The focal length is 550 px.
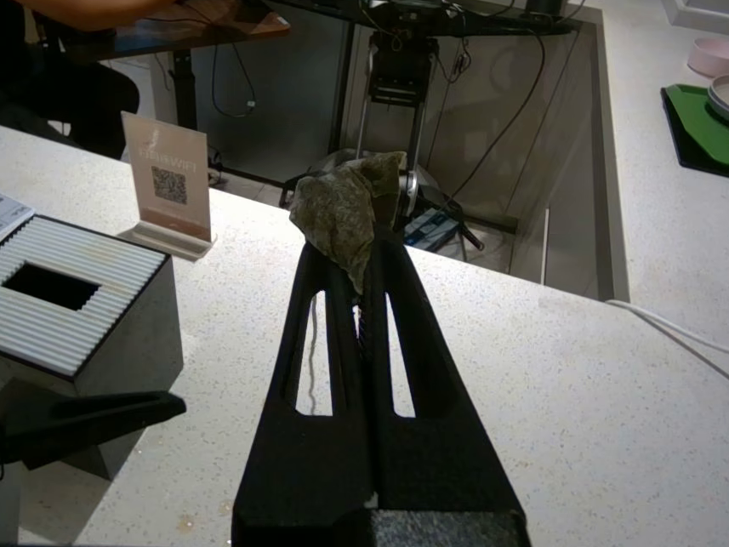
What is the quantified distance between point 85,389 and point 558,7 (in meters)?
1.328

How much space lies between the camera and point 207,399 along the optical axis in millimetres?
512

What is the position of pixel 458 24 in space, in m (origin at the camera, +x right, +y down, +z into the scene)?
(0.208, -0.559, 1.243)

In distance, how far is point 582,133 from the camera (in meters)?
1.262

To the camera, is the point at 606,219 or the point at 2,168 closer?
the point at 2,168

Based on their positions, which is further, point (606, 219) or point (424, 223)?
point (424, 223)

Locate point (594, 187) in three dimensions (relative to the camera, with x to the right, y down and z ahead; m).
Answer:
(0.409, -0.155, 1.028)

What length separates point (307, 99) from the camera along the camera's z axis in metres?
1.626

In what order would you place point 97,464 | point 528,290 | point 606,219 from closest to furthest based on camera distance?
1. point 97,464
2. point 528,290
3. point 606,219

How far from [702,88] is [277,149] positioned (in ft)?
3.893

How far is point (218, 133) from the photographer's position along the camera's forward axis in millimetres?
1856

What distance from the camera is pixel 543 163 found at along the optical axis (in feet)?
5.237

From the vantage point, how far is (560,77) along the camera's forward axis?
145.7 centimetres

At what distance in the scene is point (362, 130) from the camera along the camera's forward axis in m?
1.336

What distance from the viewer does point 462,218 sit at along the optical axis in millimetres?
1703

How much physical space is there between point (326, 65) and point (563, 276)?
2.882 feet

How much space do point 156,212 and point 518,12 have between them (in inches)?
43.00

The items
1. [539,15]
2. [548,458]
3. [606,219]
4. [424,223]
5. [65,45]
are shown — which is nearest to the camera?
[548,458]

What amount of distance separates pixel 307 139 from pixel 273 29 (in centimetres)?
54.3

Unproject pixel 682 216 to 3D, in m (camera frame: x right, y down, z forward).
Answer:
(0.434, -0.079, 0.797)

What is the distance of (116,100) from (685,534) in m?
1.362

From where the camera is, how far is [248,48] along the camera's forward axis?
1.560 metres

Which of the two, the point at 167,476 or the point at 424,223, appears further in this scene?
the point at 424,223
